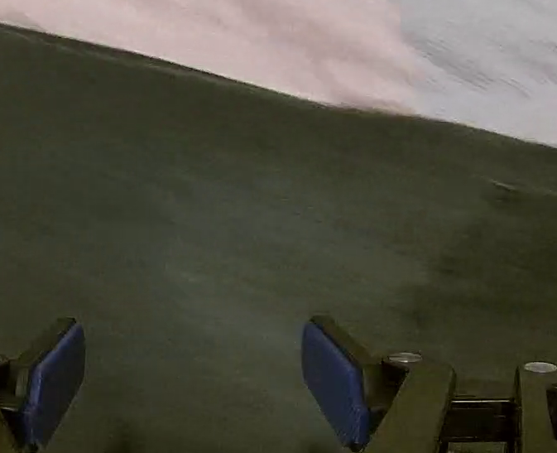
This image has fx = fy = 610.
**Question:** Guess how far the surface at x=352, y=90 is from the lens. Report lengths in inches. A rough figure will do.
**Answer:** 13 inches.

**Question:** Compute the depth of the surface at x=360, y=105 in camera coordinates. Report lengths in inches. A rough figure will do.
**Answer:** 13 inches.

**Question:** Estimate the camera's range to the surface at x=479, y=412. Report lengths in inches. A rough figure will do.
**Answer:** 3 inches.

